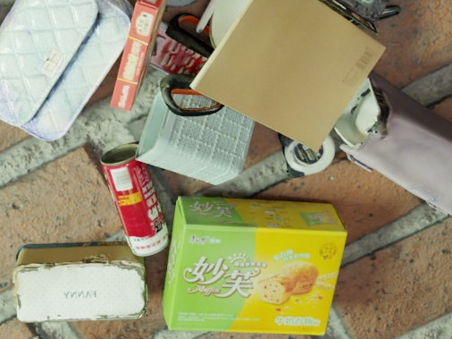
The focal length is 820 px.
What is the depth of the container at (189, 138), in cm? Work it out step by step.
Edge pixels: (143, 125), (246, 156)
Real size ≈ 12.8 cm
Size in the image = √((246 - 143)² + (156 - 125)²) = 108 px
Distance from the camera = focal length · real size / size in the image = 820 · 12.8 / 108 = 97.2 cm
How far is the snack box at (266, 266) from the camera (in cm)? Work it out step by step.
Edge pixels: (167, 265), (340, 265)
Real size ≈ 21.9 cm
Size in the image = 340 - 167 = 173 px
Distance from the camera = focal length · real size / size in the image = 820 · 21.9 / 173 = 103.8 cm
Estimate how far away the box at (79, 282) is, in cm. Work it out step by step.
Edge pixels: (13, 283), (145, 279)
Real size ≈ 17.0 cm
Size in the image = √((145 - 13)² + (283 - 279)²) = 132 px
Distance from the camera = focal length · real size / size in the image = 820 · 17.0 / 132 = 105.6 cm
